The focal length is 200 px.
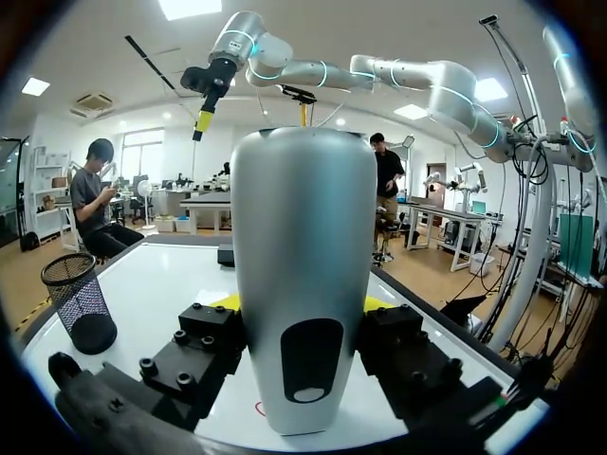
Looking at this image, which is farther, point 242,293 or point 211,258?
point 211,258

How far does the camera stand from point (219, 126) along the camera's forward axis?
4401 millimetres

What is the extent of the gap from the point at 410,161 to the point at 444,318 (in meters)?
5.53

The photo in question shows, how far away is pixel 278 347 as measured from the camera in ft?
0.23

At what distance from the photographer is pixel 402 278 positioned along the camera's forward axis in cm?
203.7

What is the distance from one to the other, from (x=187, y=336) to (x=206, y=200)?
1.72m

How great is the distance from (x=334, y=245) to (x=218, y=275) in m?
0.34

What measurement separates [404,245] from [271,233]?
3.76 meters

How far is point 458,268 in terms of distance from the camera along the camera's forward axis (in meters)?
2.14

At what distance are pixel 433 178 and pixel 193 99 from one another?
457.7cm

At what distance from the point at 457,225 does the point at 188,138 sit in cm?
637.9

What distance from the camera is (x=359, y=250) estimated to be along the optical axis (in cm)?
7.3

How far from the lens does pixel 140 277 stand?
0.28 meters

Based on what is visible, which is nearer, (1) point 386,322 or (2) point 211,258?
(1) point 386,322

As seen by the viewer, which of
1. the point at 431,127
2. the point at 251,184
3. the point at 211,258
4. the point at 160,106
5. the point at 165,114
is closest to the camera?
the point at 251,184

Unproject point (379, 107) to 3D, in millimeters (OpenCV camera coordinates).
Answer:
(1528, -2287, 3335)

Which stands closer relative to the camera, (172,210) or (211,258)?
(211,258)

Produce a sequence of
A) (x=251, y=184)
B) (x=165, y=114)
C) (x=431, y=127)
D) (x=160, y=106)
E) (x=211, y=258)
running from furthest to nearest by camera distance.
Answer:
(x=431, y=127), (x=165, y=114), (x=160, y=106), (x=211, y=258), (x=251, y=184)

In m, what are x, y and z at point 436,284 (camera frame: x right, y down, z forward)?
(1.490, 0.706, 1.802)

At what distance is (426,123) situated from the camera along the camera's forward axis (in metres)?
3.66

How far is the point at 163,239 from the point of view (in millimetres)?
512

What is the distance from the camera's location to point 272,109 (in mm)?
3791

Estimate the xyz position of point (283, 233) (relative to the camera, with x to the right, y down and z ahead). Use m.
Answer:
(-0.007, 0.004, 0.065)
